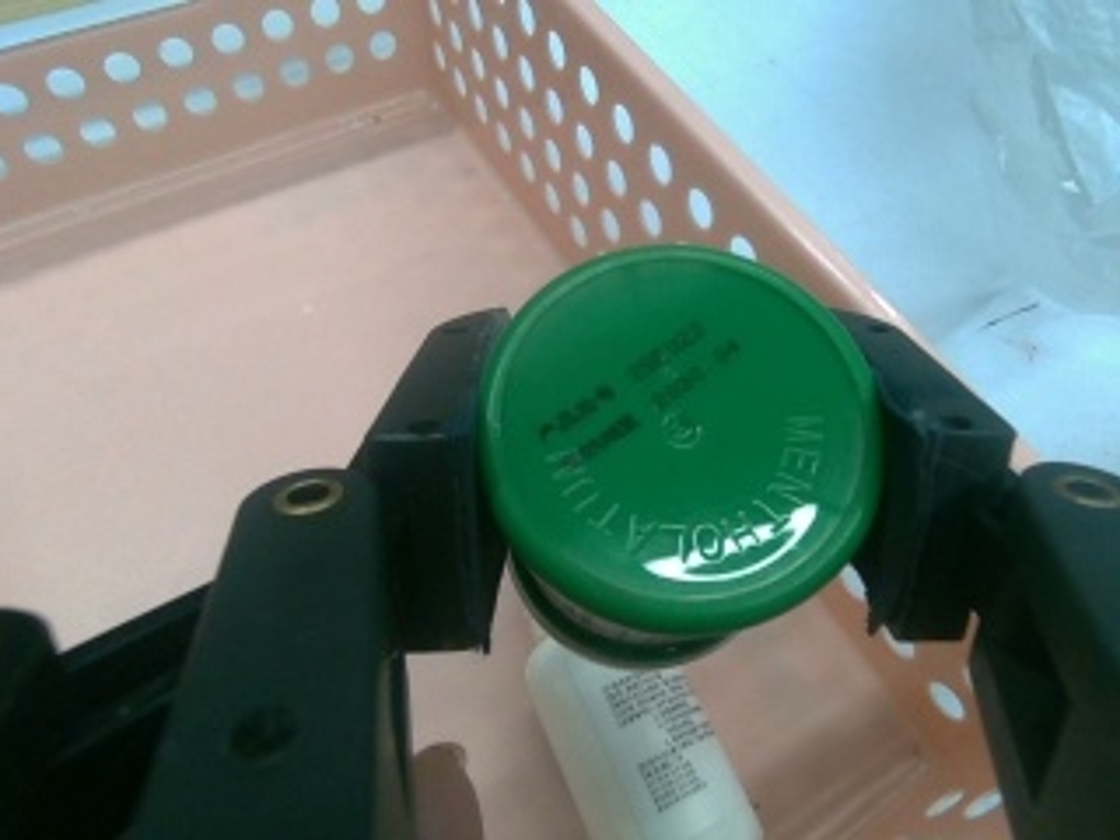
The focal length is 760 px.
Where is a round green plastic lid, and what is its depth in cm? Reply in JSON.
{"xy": [684, 432], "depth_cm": 6.9}
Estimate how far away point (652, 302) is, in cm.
7.5
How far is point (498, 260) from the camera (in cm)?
23.5
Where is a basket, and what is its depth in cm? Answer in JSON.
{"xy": [215, 187], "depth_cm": 24.1}
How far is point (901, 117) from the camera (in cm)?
27.7
